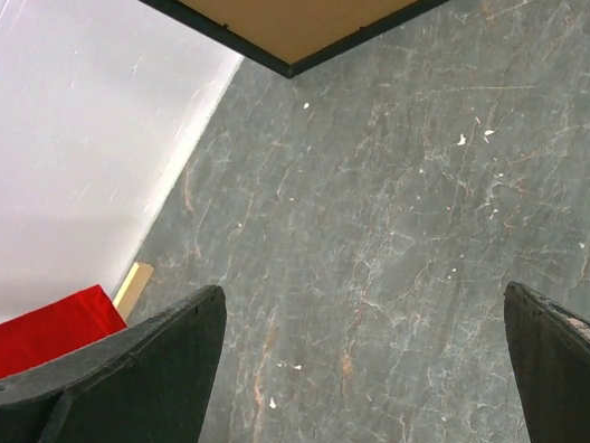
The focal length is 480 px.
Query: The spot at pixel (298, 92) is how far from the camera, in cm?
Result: 57.3 centimetres
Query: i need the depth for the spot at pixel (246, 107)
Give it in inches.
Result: 24.7 inches
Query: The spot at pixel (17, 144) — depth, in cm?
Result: 58.6 centimetres
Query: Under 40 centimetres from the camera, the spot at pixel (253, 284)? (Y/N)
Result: N
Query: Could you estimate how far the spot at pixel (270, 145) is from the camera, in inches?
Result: 22.9 inches
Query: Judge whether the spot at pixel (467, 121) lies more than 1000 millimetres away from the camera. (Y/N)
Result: N
